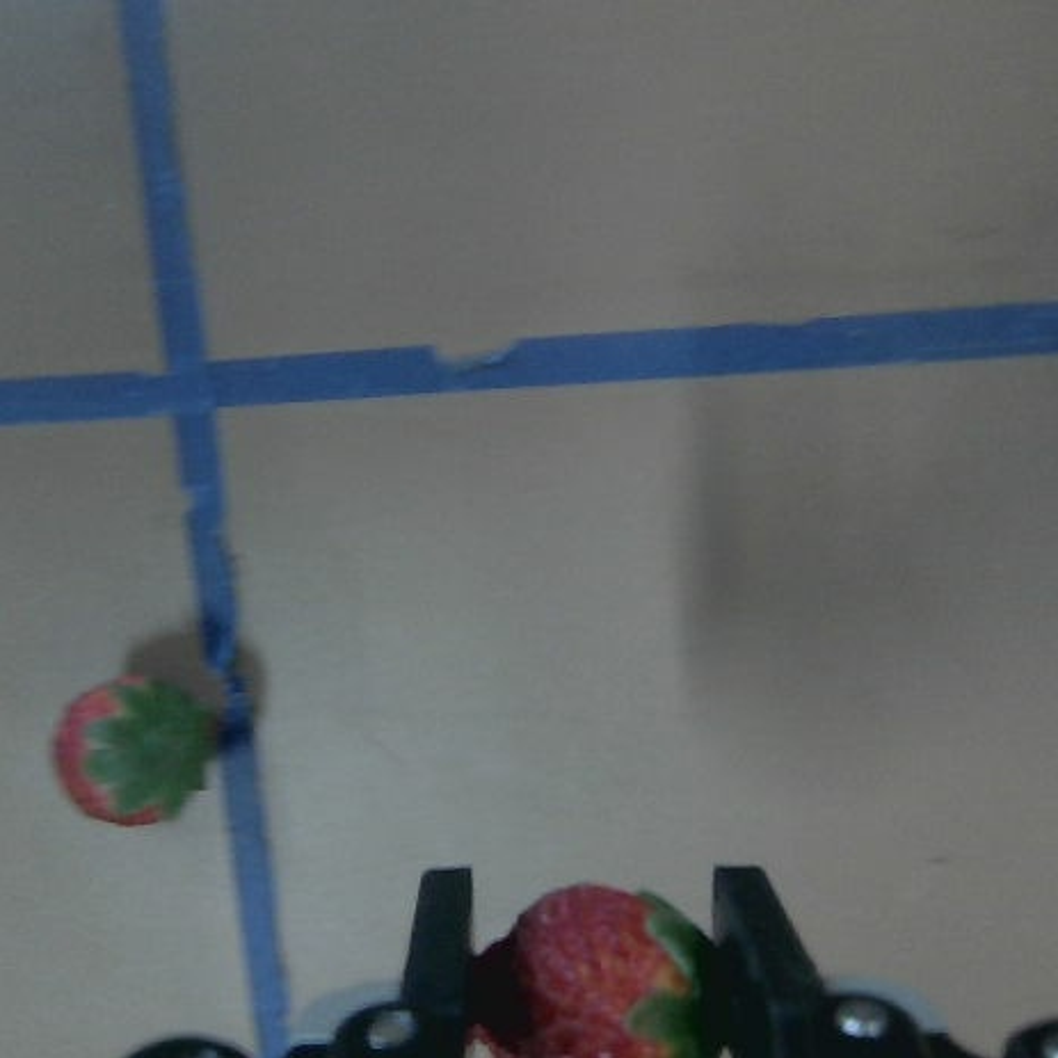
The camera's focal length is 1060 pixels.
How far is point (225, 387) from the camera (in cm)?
22.5
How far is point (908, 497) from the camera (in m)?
0.21
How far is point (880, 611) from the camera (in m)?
0.21
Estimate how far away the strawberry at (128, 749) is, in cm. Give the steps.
Real size ~ 3.0 cm
Endpoints: (58, 731), (204, 770)
Apparent size = sqrt((204 - 58)**2 + (770 - 731)**2) = 151 px
Depth = focal length * real size / apparent size = 1060 * 3.0 / 151 = 21.1 cm
